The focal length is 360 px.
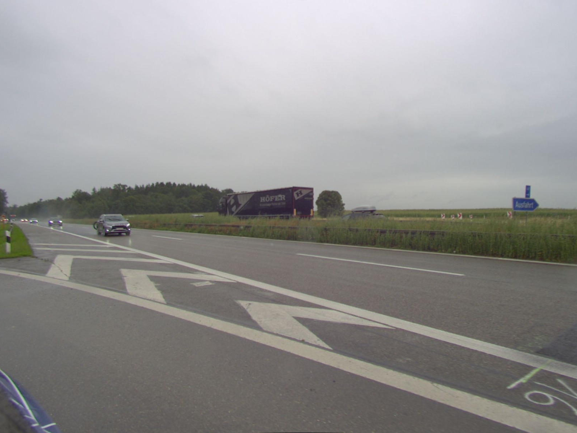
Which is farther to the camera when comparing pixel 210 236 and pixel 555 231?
pixel 210 236

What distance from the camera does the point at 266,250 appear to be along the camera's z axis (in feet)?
46.7

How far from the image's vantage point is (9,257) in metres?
14.1

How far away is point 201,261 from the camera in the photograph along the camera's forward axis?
11566 mm

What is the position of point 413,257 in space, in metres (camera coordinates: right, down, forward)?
(4.04, 1.27, 11.50)

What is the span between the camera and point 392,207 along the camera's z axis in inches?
808

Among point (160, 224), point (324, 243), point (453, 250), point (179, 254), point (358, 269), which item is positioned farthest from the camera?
point (160, 224)

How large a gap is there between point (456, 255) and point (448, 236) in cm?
90

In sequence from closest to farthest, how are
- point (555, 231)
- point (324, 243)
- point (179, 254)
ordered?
point (555, 231) → point (179, 254) → point (324, 243)

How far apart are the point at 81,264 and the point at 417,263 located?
34.4 feet

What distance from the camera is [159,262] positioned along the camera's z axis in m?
11.7

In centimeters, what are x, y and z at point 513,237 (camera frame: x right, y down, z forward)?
(702, 64, 1092)

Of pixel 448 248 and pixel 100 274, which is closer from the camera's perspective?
pixel 100 274

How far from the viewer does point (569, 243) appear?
969 centimetres

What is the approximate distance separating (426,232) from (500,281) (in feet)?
10.2

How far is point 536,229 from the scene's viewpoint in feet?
36.9

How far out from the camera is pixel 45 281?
8.67 meters

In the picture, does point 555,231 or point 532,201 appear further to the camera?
point 532,201

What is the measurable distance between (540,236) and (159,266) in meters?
11.3

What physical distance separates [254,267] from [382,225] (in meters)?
7.97

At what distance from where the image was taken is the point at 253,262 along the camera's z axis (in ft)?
36.1

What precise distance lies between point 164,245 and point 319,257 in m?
9.85

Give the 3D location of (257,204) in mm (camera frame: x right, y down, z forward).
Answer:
(-3316, -1315, 39005)
